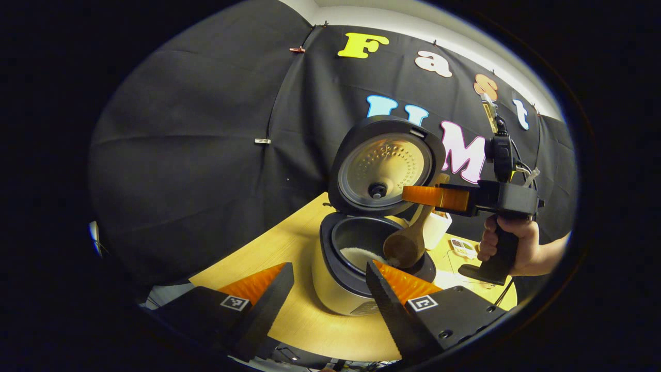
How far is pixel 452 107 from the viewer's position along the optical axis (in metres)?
0.61

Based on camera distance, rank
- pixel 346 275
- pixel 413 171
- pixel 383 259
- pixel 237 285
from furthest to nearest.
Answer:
pixel 383 259 → pixel 413 171 → pixel 346 275 → pixel 237 285

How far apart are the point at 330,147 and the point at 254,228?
757 millimetres

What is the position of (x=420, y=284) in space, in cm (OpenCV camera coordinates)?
(6.1, 7.4, 8.2)

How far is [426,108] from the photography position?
0.67 metres

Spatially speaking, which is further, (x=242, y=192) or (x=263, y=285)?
(x=242, y=192)

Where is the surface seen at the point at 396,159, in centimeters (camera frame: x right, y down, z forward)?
(13.0, -6.6, 30.4)

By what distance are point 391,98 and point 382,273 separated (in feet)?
2.98

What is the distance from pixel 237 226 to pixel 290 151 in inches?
23.22

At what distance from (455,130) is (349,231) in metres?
0.83

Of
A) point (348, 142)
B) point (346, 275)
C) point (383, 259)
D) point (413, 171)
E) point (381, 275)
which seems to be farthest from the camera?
point (383, 259)

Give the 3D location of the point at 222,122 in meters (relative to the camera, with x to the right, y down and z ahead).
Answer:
(-0.461, -0.325, 0.540)

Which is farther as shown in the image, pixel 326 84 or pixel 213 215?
pixel 326 84

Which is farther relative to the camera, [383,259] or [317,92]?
[317,92]

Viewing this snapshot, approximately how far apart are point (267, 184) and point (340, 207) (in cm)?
69.8

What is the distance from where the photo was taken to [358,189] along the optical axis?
35.7cm

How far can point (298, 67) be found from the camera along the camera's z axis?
0.74 m

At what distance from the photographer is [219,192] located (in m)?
0.66

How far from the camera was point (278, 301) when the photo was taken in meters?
0.09

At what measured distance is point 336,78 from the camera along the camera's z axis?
29.44 inches

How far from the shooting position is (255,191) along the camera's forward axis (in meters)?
0.92

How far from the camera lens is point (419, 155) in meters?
0.29

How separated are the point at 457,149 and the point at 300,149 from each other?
2.893 ft
